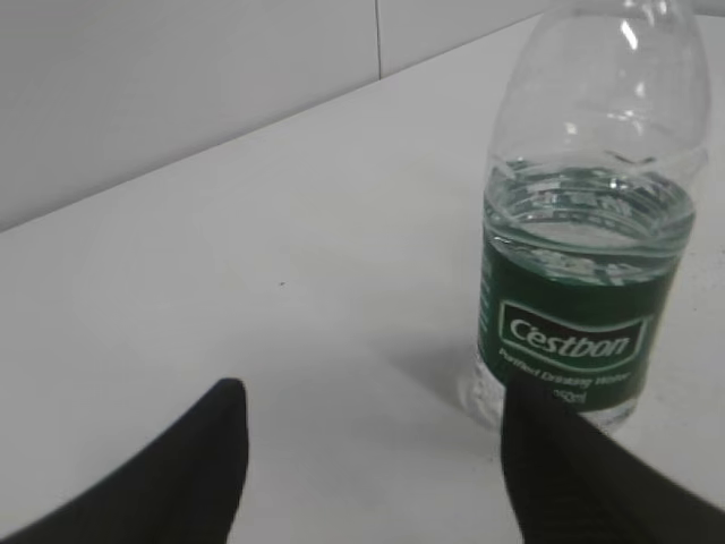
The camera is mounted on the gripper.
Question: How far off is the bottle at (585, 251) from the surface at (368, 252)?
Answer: Roughly 0.163 meters

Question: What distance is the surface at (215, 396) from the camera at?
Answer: Roughly 0.107 meters

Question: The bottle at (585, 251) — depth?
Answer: Roughly 0.156 meters

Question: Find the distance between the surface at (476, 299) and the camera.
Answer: Roughly 0.269 meters

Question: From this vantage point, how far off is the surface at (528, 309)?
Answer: Roughly 0.169 meters

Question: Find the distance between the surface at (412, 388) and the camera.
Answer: Roughly 0.226 meters

